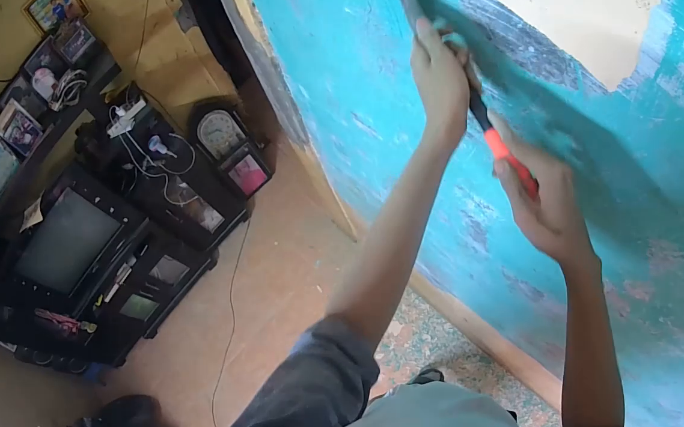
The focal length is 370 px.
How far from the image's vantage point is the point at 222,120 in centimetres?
228.0

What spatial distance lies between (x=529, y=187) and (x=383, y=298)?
0.646 ft

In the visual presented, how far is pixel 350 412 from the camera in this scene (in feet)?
0.975

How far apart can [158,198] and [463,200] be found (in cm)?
165.6

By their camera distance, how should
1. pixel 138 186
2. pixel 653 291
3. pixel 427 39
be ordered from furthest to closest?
pixel 138 186 > pixel 653 291 > pixel 427 39

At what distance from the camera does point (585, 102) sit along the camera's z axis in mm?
321

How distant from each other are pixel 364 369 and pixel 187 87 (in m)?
2.017

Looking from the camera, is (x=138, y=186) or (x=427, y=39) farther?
(x=138, y=186)

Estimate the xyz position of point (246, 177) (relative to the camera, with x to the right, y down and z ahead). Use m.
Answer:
(-0.670, -0.250, 2.528)

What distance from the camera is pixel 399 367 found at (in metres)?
1.958

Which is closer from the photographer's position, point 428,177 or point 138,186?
point 428,177

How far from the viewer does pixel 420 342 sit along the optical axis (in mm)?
2020

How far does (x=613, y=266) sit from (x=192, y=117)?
217.9cm

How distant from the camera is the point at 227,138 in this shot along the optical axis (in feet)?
7.749

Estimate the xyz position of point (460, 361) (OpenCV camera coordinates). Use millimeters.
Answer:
(670, 865, 1950)

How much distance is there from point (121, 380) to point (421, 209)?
101.74 inches

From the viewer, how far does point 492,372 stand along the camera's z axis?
1.862 metres

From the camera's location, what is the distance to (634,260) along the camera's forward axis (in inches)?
16.43

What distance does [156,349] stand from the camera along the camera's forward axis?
2214 millimetres

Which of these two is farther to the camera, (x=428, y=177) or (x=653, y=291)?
(x=653, y=291)

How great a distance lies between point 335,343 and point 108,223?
1782 mm

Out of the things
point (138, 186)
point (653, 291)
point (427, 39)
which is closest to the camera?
point (427, 39)

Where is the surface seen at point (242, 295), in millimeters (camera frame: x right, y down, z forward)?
(-676, 536, 2381)
